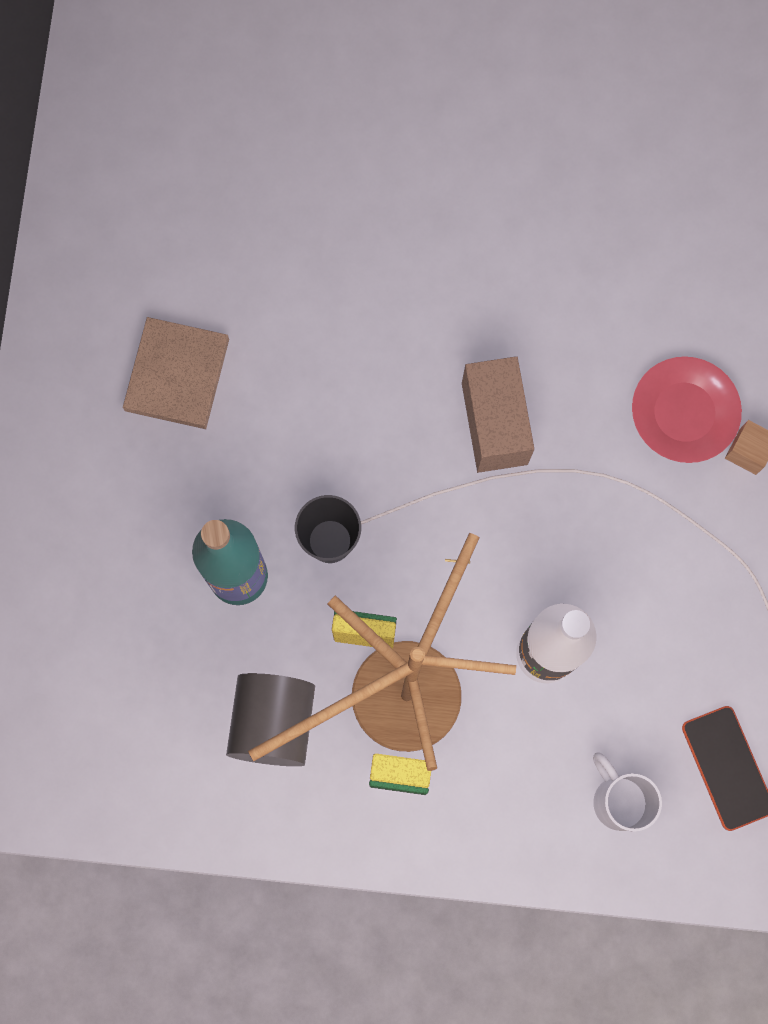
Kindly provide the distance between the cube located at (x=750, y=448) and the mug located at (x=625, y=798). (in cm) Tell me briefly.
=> Close to 47 cm.
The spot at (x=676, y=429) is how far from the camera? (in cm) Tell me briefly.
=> 203 cm or so.
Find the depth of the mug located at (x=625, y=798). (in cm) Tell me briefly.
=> I'd say 194 cm.
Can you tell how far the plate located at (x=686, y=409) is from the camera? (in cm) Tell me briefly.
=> Looks like 204 cm.
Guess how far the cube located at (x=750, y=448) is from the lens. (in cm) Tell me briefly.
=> 199 cm from the camera.
